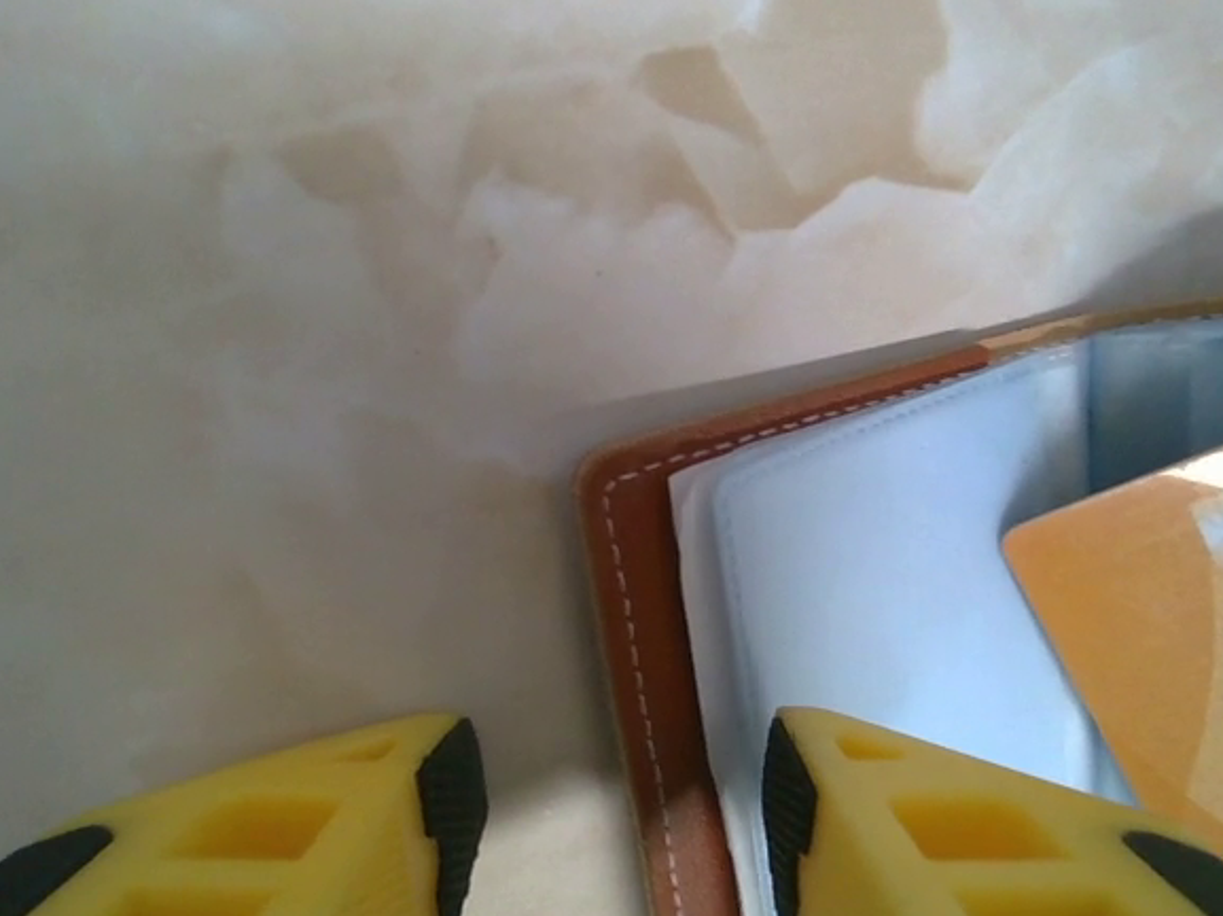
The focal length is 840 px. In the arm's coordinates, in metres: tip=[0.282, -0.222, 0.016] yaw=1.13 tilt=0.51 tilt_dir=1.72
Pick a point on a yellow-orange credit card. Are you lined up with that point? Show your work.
Yellow-orange credit card: at (1162, 582)
Going straight down, the gripper lands at: (609, 735)
Gap right in the image ≈ 0.066 m
Gap up in the image ≈ 0.015 m
Image right, in the arm's axes = (cos(yaw), sin(yaw)) = (cos(1.13), sin(1.13)) = (0.427, 0.904)
Image up, in the arm's axes = (-sin(yaw), cos(yaw)) = (-0.904, 0.427)
Move = gap right × image right + gap up × image up = 0.066 × (0.427, 0.904) + 0.015 × (-0.904, 0.427) = (0.015, 0.066) m
New position = tip + move = (0.282, -0.222) + (0.015, 0.066) = (0.297, -0.156) m
Distance to move = √(0.015² + 0.066²) = 0.068 m
Lined up (within 0.02 m)? 0.068 ≥ 0.02, so no
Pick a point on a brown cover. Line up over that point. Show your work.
Brown cover: at (626, 480)
Going straight down, the gripper lands at: (609, 735)
Gap right in the image ≈ 0.002 m
Gap up in the image ≈ 0.029 m
Image right, in the arm's axes = (cos(yaw), sin(yaw)) = (cos(1.13), sin(1.13)) = (0.427, 0.904)
Image up, in the arm's axes = (-sin(yaw), cos(yaw)) = (-0.904, 0.427)
Move = gap right × image right + gap up × image up = 0.002 × (0.427, 0.904) + 0.029 × (-0.904, 0.427) = (-0.025, 0.014) m
New position = tip + move = (0.282, -0.222) + (-0.025, 0.014) = (0.257, -0.208) m
Distance to move = √((-0.025)² + 0.014²) = 0.029 m
Lined up before the move (within 0.02 m)? 0.029 ≥ 0.02, so no
